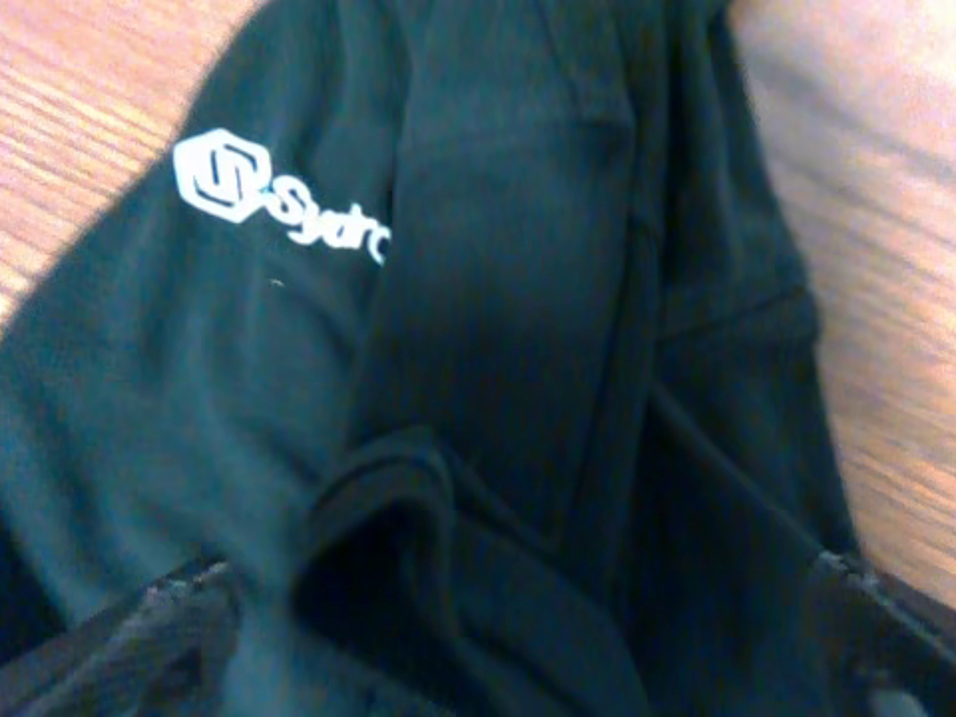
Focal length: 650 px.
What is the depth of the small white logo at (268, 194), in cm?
17.2
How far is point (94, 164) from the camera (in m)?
0.183
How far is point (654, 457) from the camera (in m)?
0.151
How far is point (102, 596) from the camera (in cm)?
14.5
